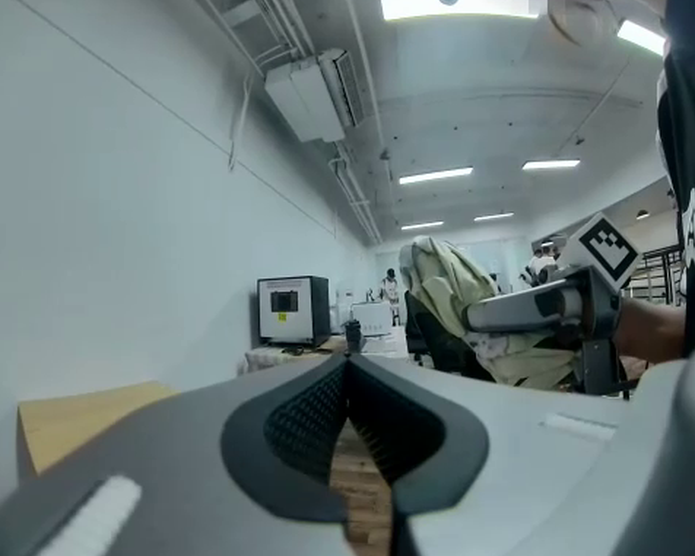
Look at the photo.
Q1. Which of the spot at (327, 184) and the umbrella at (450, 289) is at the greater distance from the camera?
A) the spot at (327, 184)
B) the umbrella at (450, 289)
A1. A

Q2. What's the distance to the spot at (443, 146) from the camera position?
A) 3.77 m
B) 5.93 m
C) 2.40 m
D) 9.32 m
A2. A

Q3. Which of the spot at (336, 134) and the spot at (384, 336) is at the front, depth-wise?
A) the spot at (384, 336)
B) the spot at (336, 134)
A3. A

